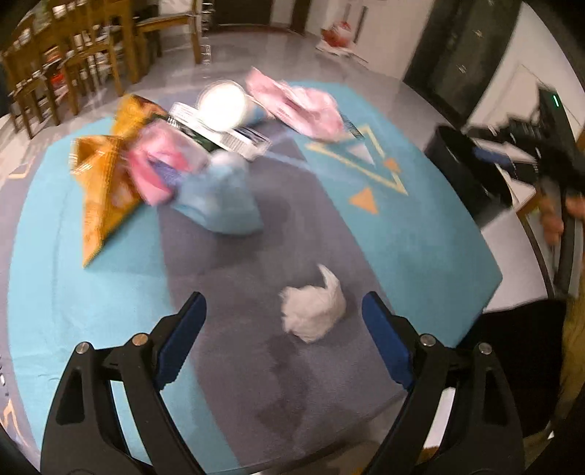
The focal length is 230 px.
Determine the distance from the spot at pixel <176, 277> to the white tissue wad at pixel <314, 311>. Reply in plain English.
Answer:
I get 11 cm.
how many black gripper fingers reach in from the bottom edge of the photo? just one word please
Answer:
two
Is the camera closer to the white tissue wad at pixel <314, 311> than to the spot at pixel <353, 71>?
Answer:
Yes.
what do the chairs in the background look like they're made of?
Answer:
they look like they're made of wood.
what depth is the spot at pixel <433, 114> at
Reply in plain English.
Answer:
136 cm.
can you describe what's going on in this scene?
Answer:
a robot gripper is reaching over a round table painted in teal and dark grey, with a crumpled white wad just in front of it. further back there's a pile of crumpled orange, pink and light blue pieces along with some white items. wooden chairs, a black bin and part of another black gripper are around the table.
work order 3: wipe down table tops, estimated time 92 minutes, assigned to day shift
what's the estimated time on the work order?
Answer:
92 minutes
